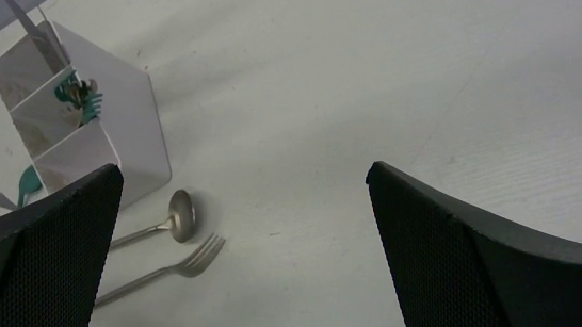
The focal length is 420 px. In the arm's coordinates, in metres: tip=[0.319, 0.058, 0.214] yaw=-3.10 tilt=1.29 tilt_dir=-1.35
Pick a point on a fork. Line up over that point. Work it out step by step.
Fork: pixel (194, 265)
Where the gripper would land: (391, 220)
Offset right in the picture ~ -0.179 m
Offset up in the picture ~ -0.031 m
Picture right, in the arm's axes = (cos(yaw), sin(yaw)) = (cos(-3.10), sin(-3.10)) = (-0.999, -0.042)
Picture up, in the arm's axes = (-sin(yaw), cos(yaw)) = (0.042, -0.999)
Move = offset right * picture right + offset up * picture up = -0.179 * (-0.999, -0.042) + (-0.031) * (0.042, -0.999) = (0.178, 0.038) m
Target = tip + move = (0.319, 0.058) + (0.178, 0.038) = (0.497, 0.096) m
Distance to move = sqrt(0.178**2 + 0.038**2) = 0.182 m
Lined up before the move (within 0.02 m)? 0.182 >= 0.02, so no
